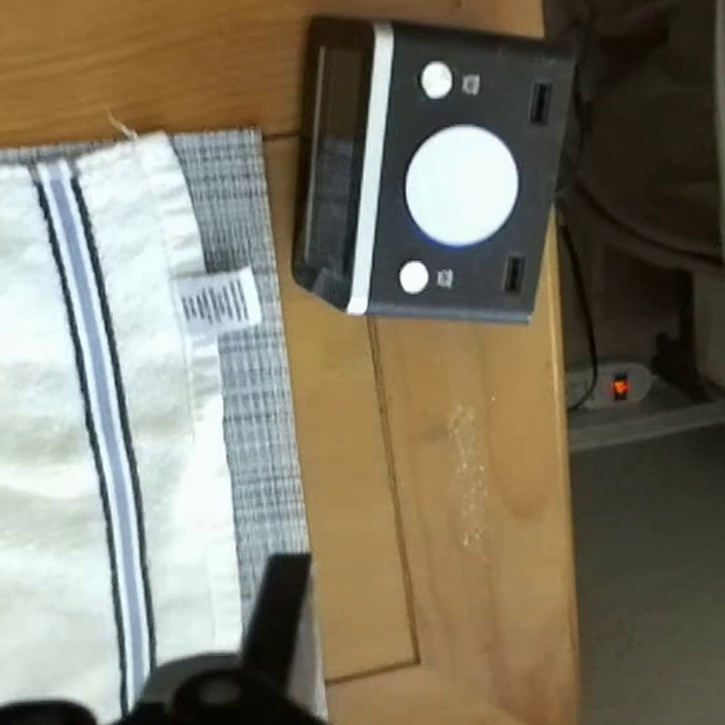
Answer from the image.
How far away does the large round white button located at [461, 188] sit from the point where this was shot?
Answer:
Looks like 34.2 centimeters.
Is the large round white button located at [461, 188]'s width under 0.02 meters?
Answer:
No
